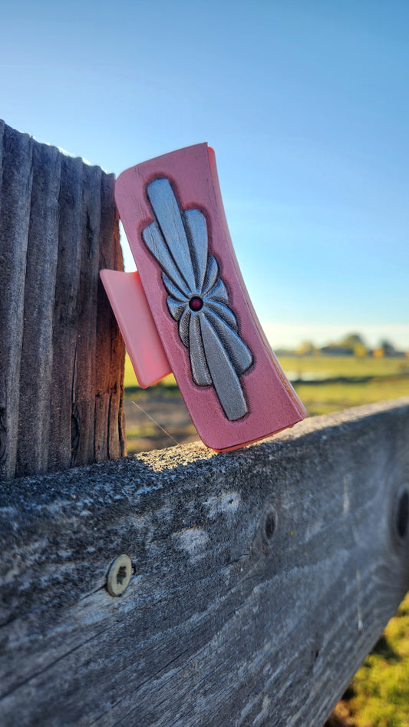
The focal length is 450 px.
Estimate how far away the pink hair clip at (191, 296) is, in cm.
14.5
